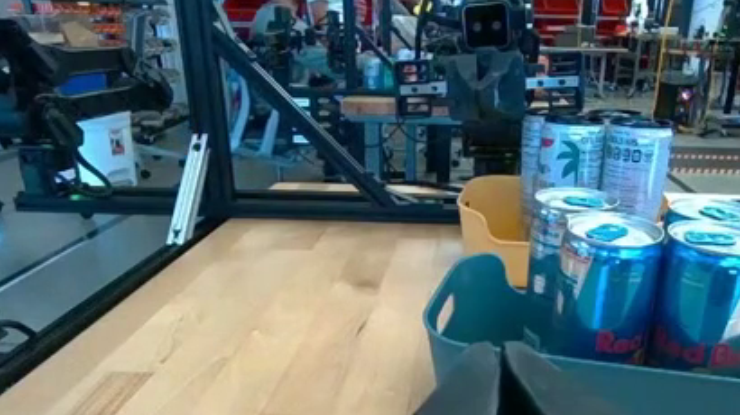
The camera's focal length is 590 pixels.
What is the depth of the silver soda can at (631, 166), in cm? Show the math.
Real size ≈ 5.7 cm
Opposite edges: (603, 163), (667, 171)
Size in the image = √((667 - 603)² + (171 - 163)²) = 64 px
Distance from the camera = focal length · real size / size in the image = 590 · 5.7 / 64 = 52.5 cm
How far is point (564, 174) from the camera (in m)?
0.523
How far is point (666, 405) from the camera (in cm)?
28.5
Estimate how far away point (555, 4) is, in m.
4.836
